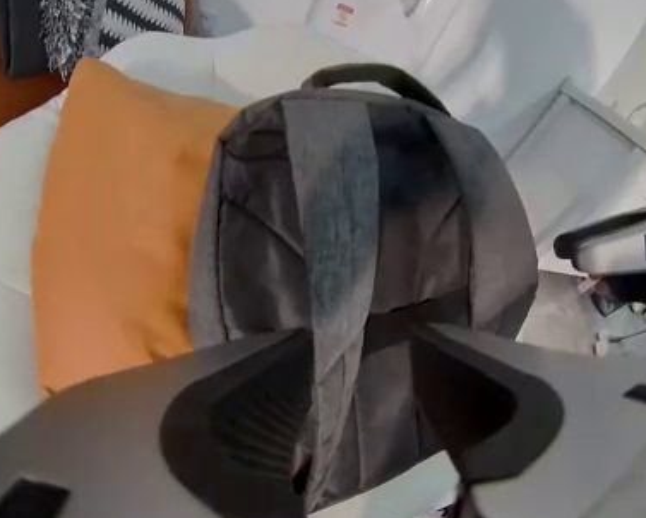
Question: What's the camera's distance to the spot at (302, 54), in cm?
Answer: Approx. 33.5 centimetres

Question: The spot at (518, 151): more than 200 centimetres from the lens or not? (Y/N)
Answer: N

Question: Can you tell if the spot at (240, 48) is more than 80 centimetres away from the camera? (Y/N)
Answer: N

